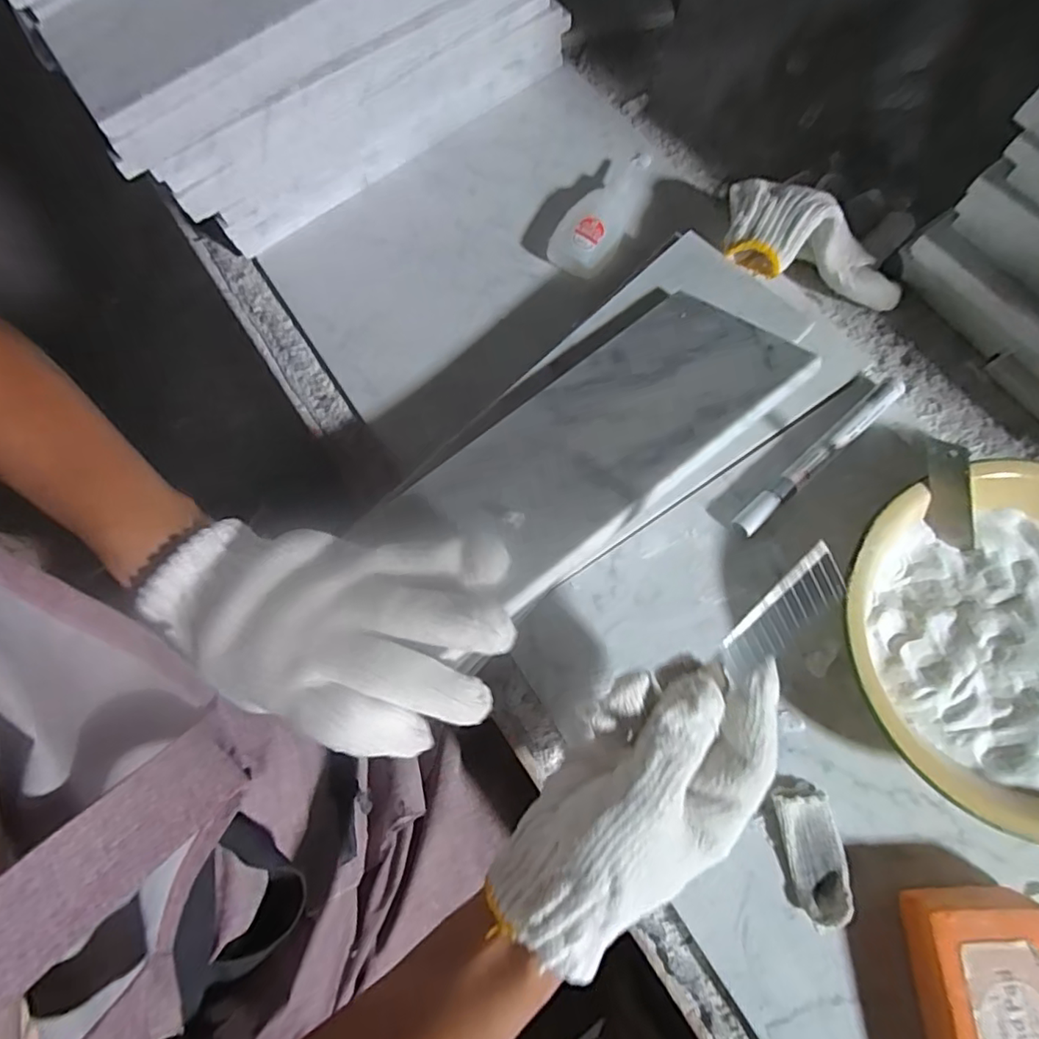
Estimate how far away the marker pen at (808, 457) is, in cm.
36.5
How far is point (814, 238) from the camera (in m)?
0.36
